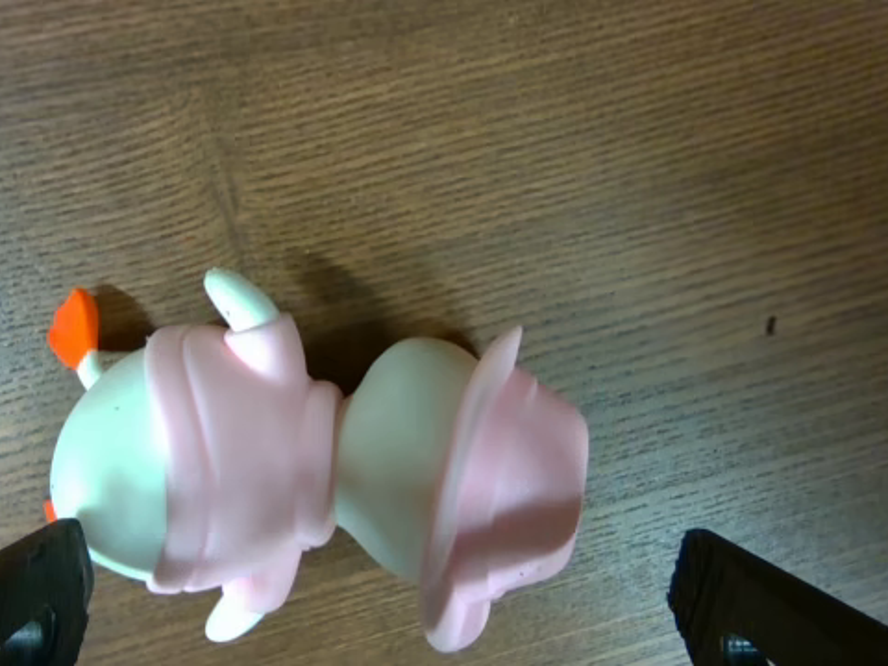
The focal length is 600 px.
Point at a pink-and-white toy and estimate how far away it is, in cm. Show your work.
Position in the image: (219, 459)
Edges: (57, 449), (585, 471)
Size in pixels = √((585 - 57)² + (471 - 449)²) = 528 px
Real size ≈ 10.0 cm
Depth = focal length × real size / size in pixels = 600 × 10.0 / 528 = 11.4 cm
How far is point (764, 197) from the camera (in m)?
0.162
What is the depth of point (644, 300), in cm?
16.1
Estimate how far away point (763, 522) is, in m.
0.173
